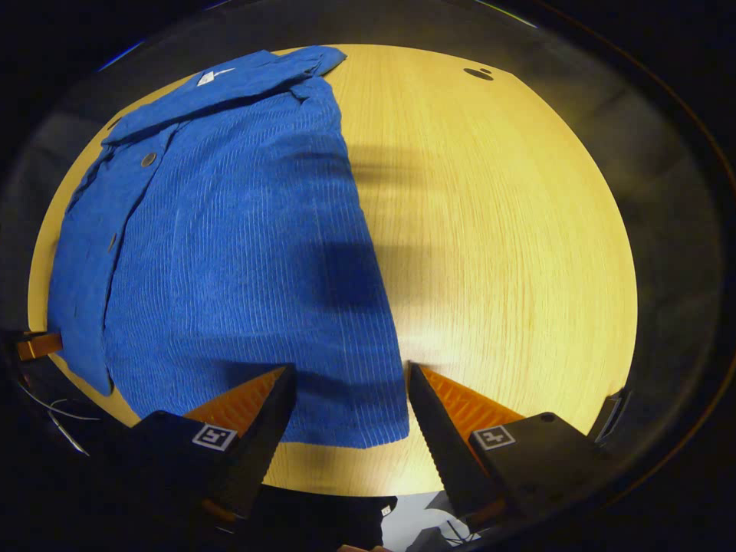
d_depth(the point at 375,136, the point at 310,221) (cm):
4
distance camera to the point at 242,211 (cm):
15
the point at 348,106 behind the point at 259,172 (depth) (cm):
4
